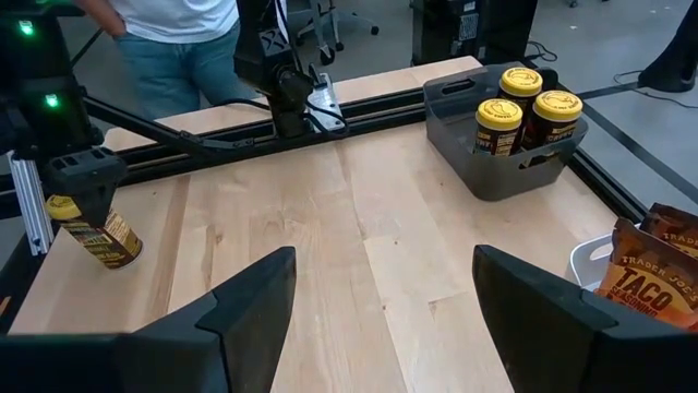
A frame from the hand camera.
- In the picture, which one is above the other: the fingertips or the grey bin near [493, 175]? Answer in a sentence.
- In the picture, the grey bin near [493, 175] is above the fingertips.
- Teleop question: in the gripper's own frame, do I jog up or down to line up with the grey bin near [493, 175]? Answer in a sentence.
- Move the gripper down.
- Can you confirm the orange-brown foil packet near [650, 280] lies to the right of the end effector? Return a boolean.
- true
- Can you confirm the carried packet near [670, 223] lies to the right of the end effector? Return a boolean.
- true
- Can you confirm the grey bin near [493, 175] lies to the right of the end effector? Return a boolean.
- true
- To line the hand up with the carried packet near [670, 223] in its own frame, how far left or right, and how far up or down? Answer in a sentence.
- Move 23.7 centimeters right and 5.8 centimeters down.
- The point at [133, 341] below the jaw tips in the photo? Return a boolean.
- True.
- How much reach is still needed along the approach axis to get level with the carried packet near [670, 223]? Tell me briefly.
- The carried packet near [670, 223]: 15.1 centimeters.
